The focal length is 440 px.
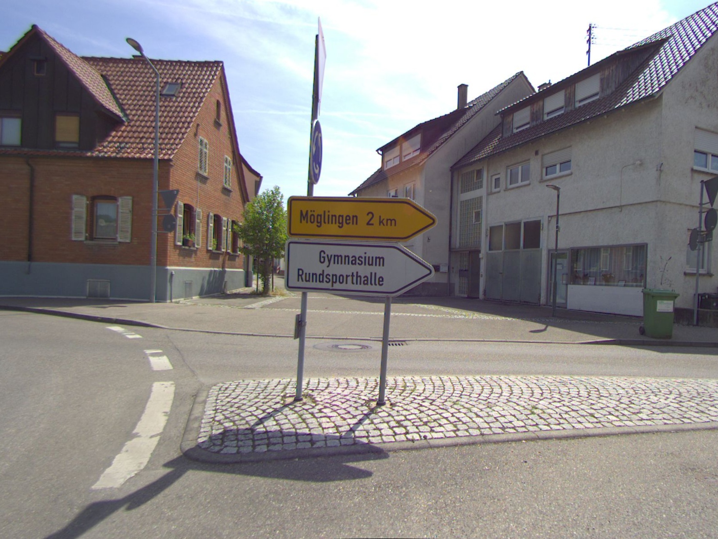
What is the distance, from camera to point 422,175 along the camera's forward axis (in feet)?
70.6

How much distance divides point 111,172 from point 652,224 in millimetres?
17470

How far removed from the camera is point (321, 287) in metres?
4.60

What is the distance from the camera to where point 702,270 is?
13.5 m

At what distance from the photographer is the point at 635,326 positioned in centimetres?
1006

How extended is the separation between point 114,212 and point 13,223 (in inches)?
137

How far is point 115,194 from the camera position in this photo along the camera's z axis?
51.5ft

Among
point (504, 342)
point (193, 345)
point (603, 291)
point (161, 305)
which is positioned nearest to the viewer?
point (193, 345)

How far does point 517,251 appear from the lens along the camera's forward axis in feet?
58.1

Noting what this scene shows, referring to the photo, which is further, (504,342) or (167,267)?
(167,267)

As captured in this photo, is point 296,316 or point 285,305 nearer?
point 296,316

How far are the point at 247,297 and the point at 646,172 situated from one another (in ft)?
45.5

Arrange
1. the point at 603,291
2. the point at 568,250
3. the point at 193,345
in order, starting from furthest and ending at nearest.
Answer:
the point at 568,250
the point at 603,291
the point at 193,345

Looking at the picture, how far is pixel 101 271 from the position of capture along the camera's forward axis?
1568cm

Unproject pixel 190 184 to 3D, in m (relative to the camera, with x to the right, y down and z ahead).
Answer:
(-6.41, -3.11, 17.49)

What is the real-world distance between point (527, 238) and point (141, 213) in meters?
16.4

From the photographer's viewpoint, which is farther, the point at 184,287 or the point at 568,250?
the point at 184,287

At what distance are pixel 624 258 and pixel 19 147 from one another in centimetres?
2038

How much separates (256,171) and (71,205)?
1095 cm

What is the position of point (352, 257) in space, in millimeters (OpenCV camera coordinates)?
(-62, -110, 4396)

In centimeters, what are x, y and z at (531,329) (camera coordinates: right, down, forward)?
(414, 138, 1028)

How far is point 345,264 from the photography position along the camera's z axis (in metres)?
4.40

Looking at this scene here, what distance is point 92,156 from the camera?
618 inches
